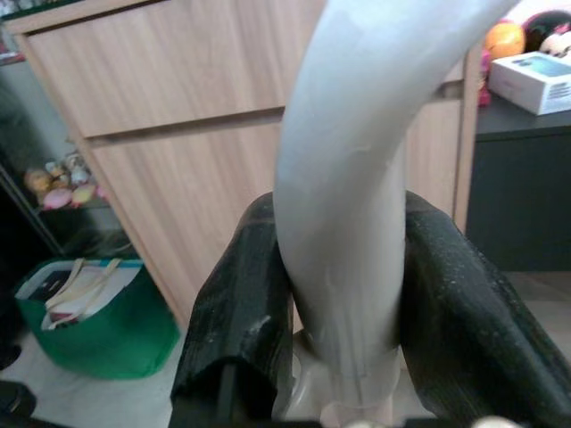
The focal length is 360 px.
### How far does the camera sit from pixel [515, 49]?
77.7cm

### What's the distance from my viewpoint to pixel [137, 129]?
55.2cm

### which is deeper pixel [149, 151] or pixel [335, 127]
Pixel [149, 151]

### What depth does the camera see pixel [134, 81] at?
49.7cm

### Work out how far pixel [363, 139] is from the camera's viewpoint.
6.5cm

### quick q: pixel [169, 77] under 33cm from the cam?
No

